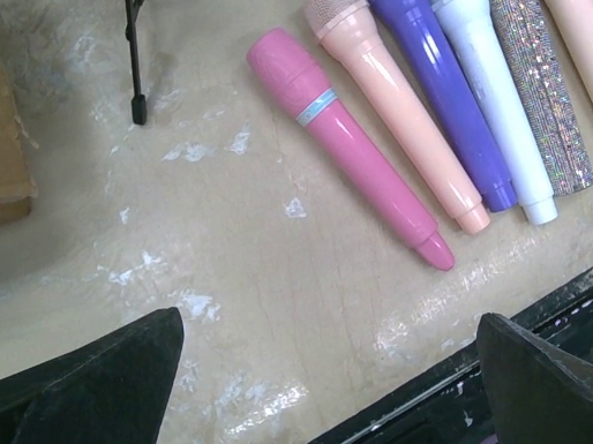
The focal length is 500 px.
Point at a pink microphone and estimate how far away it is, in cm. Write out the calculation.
Position in the image: (287, 69)
Edges: (260, 37), (447, 271)
Size in pixels = √((447 − 260)² + (271 − 37)²) = 300 px
Actual size ≈ 23.5 cm
Distance from the camera = focal length × actual size / size in pixels = 500 × 23.5 / 300 = 39.2 cm
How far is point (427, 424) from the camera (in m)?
0.44
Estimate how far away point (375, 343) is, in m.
0.43
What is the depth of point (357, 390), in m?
0.43
